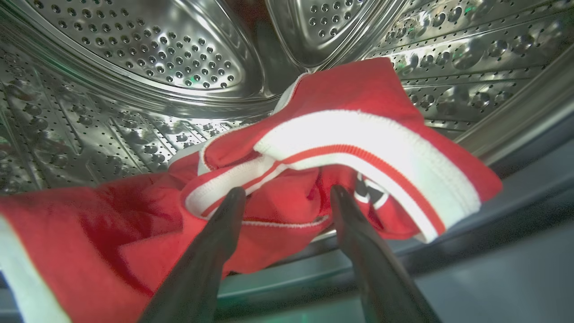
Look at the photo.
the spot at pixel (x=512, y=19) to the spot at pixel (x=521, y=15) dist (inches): 0.3
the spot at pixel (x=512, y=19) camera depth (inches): 7.2
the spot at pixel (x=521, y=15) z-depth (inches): 7.0
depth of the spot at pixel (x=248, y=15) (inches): 10.8
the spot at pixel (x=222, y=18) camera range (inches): 10.6
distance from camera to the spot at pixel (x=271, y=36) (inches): 11.5
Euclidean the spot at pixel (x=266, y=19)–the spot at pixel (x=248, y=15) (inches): 0.9
